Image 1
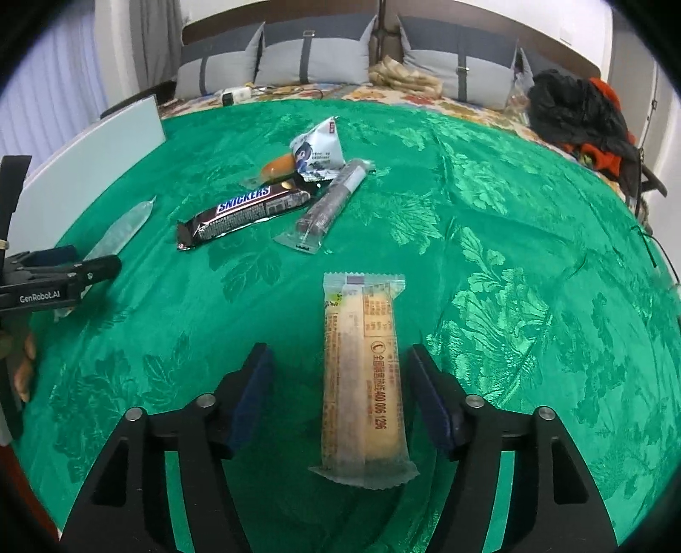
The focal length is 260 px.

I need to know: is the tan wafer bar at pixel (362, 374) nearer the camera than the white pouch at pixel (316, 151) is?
Yes.
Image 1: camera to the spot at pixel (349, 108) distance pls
Approximately 0.394 meters.
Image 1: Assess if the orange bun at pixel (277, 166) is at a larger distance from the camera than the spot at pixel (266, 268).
Yes.
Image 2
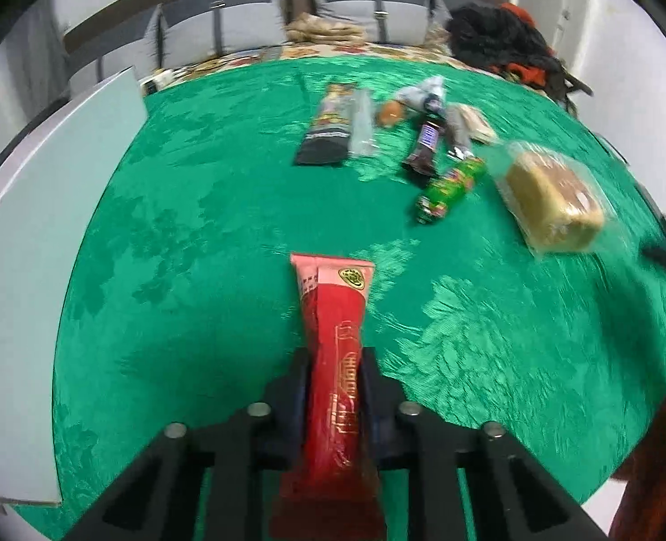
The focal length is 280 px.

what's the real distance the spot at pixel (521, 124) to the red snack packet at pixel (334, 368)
Approximately 0.454 meters.
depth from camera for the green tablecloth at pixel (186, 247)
Approximately 0.165 meters.
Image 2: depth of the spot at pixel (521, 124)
Approximately 0.315 meters.
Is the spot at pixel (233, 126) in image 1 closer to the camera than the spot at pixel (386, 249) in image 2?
No.
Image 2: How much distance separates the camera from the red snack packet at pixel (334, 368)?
Approximately 0.098 meters.
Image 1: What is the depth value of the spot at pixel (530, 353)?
Approximately 0.118 meters.
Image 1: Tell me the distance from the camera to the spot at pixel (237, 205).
Approximately 0.176 meters.
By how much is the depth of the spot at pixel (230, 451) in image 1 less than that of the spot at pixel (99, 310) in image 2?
0.076 meters.
